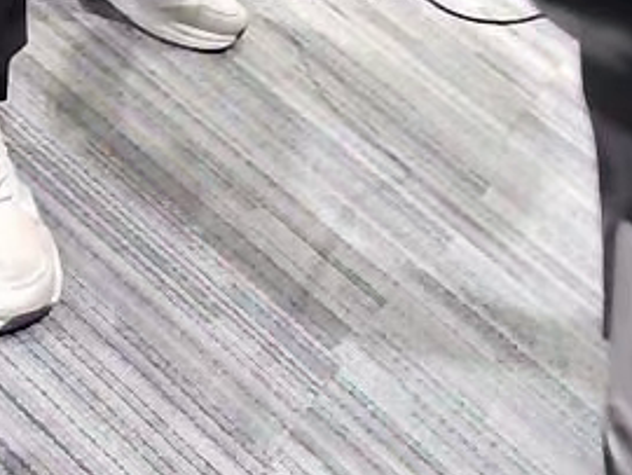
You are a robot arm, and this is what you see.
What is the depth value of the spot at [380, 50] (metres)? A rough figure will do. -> 0.90
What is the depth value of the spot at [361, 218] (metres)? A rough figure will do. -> 0.72
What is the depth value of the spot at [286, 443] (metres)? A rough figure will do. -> 0.57
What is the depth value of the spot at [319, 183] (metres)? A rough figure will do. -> 0.73
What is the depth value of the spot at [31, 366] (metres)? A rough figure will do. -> 0.53
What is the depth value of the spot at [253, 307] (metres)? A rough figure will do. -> 0.62
